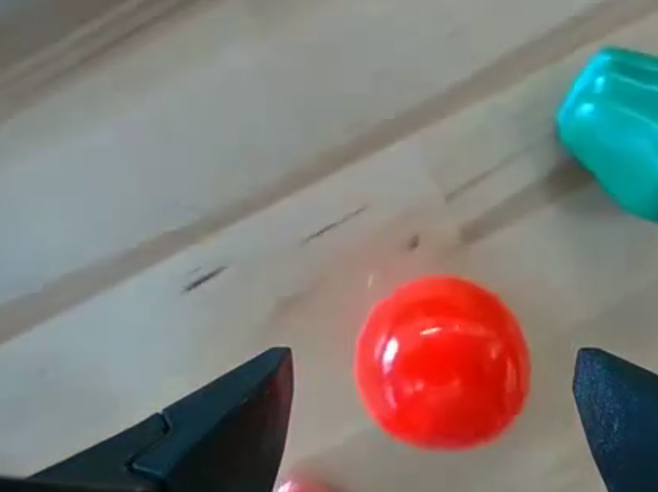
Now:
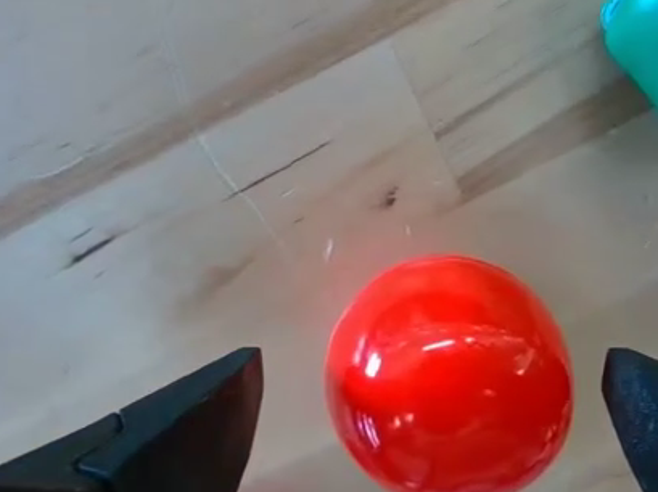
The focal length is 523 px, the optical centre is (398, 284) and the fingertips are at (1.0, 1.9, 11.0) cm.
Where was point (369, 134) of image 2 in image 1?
[399, 198]
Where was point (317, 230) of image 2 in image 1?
[362, 266]
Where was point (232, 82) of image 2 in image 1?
[305, 165]
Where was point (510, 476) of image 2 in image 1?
[486, 431]
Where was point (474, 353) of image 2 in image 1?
[458, 338]
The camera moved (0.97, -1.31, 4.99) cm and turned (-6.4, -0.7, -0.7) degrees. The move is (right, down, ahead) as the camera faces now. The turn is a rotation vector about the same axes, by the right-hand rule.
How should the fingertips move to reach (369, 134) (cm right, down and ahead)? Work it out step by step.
Match in image 1: (399, 198)
Lens distortion: small
Without the rotation = (399, 198) rotated by (6.4, 0.7, 0.7) degrees = (407, 137)
Parallax in x = 407 - 369 = 38 px
Pixels from centre = 407 - 398 = 9 px
Depth = (focal length × move right - pixels from centre × move ahead) / parallax = (523 × 0.97 - 9 × 4.99) / 38 = (507.31 - 44.91) / 38 = 462.4 / 38 = 12.2 cm
Right of the camera = (x - centre x) × depth / focal length = (369 - 398) × 12.2 / 523 = -0.7 cm
Down from the camera = (y - centre y) × depth / focal length = (134 - 284) × 12.2 / 523 = -3.5 cm
From the fingertips = (right, down, depth) - fingertips = (-0.7, -3.5, 12.2) - (1.0, 1.9, 11.0) = (-1.7, -5.4, 1.2) cm
Is that point where the fingertips would close? no
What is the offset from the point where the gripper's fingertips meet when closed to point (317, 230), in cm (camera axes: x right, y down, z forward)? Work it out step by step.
Match in image 1: (362, 266)
Lens distortion: small
Without the rotation = (362, 266) rotated by (6.4, 0.7, 0.7) degrees = (369, 207)
Parallax in x = 369 - 317 = 52 px
Pixels from centre = 369 - 398 = -29 px
Depth = (focal length × move right - pixels from centre × move ahead) / parallax = (523 × 0.97 - (-29) × 4.99) / 52 = (507.31 - (-144.71)) / 52 = 652.02 / 52 = 12.5 cm
Right of the camera = (x - centre x) × depth / focal length = (317 - 398) × 12.5 / 523 = -1.9 cm
Down from the camera = (y - centre y) × depth / focal length = (230 - 284) × 12.5 / 523 = -1.3 cm
From the fingertips = (right, down, depth) - fingertips = (-1.9, -1.3, 12.5) - (1.0, 1.9, 11.0) = (-2.9, -3.2, 1.5) cm
Is that point where the fingertips would close? no
